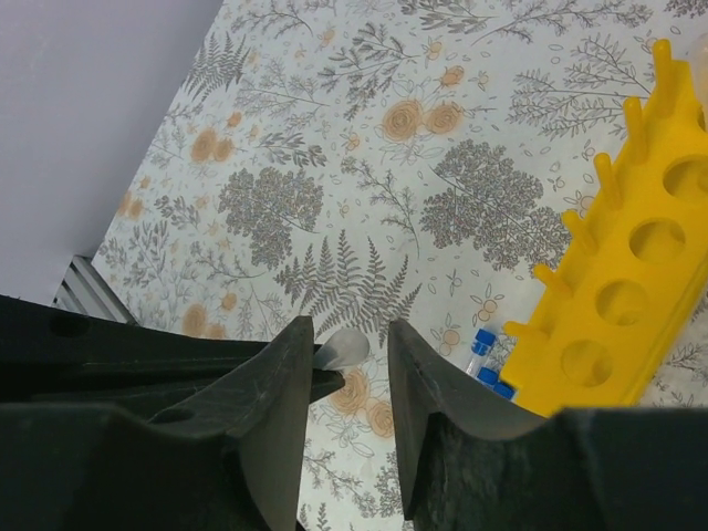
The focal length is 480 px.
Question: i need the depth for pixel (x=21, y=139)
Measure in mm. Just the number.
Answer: 596

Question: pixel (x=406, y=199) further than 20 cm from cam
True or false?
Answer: True

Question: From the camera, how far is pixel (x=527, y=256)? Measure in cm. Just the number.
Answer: 33.7

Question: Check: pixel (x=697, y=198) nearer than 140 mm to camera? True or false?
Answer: False

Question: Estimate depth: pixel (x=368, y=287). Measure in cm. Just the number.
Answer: 40.5

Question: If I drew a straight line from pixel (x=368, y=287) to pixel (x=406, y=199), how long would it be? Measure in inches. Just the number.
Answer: 3.2

